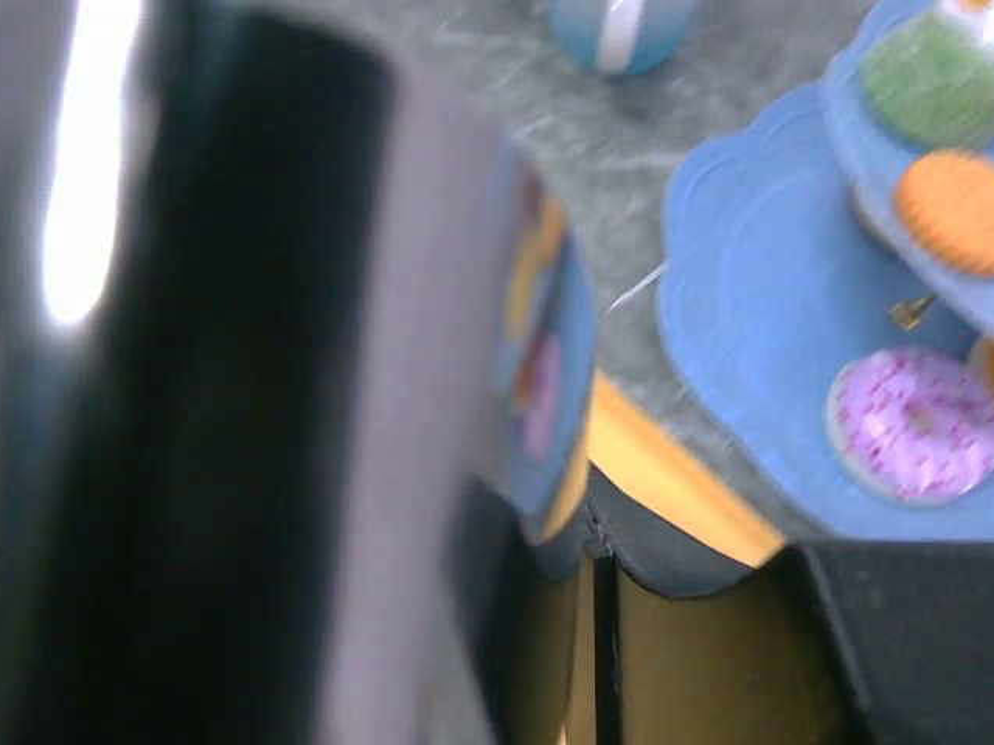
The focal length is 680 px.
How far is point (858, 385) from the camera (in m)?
0.289
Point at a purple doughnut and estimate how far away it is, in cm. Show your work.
Pixel: (915, 419)
Endpoints: (916, 348), (916, 503)
Apparent span = 503 - 348 = 155 px
True span ≈ 6.7 cm
Distance from the camera = focal length · true span / apparent span = 680 · 6.7 / 155 = 29.4 cm
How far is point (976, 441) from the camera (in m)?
0.275
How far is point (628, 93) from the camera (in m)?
0.386
